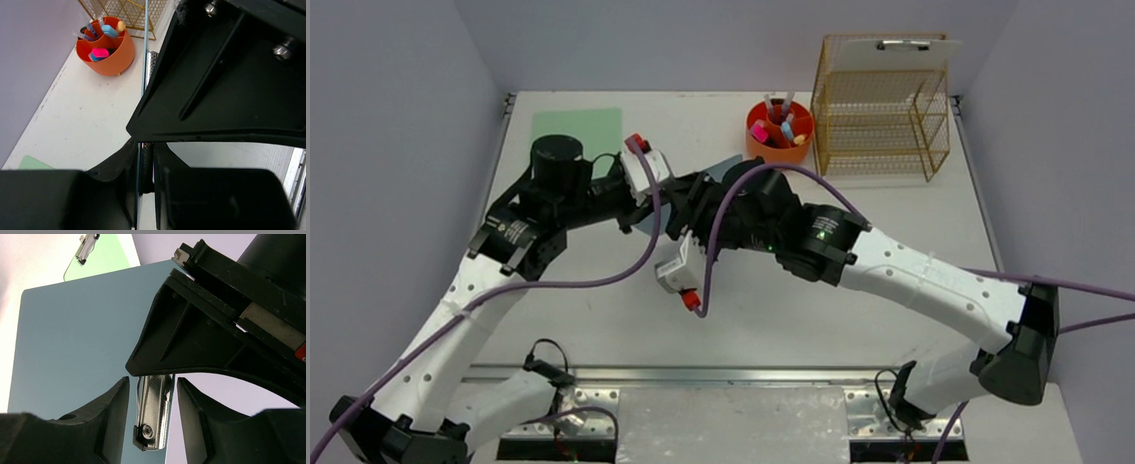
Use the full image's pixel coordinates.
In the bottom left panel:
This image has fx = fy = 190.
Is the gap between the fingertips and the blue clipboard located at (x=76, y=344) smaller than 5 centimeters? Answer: No
